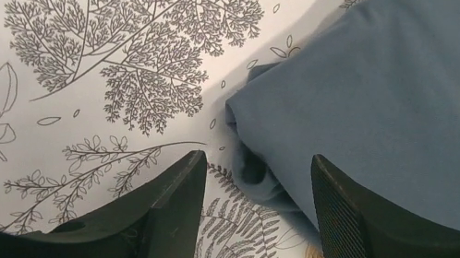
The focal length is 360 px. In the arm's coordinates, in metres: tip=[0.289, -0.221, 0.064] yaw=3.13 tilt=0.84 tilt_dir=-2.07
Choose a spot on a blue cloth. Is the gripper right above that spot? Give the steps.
Blue cloth: pixel (427, 94)
Going straight down, the gripper lands at: (213, 137)
Error right in the picture ≈ 0.118 m
Error up in the picture ≈ 0.022 m
Picture right, in the arm's axes = (cos(yaw), sin(yaw)) = (cos(3.13), sin(3.13)) = (-1.000, 0.012)
Picture up, in the arm's axes = (-sin(yaw), cos(yaw)) = (-0.012, -1.000)
Move = error right * picture right + error up * picture up = 0.118 * (-1.000, 0.012) + 0.022 * (-0.012, -1.000) = (-0.118, -0.021) m
Target = tip + move = (0.289, -0.221) + (-0.118, -0.021) = (0.171, -0.242) m
Length of the move = sqrt((-0.118)^2 + (-0.021)^2) = 0.120 m
Lined up (within 0.02 m)? 0.120 >= 0.02, so no
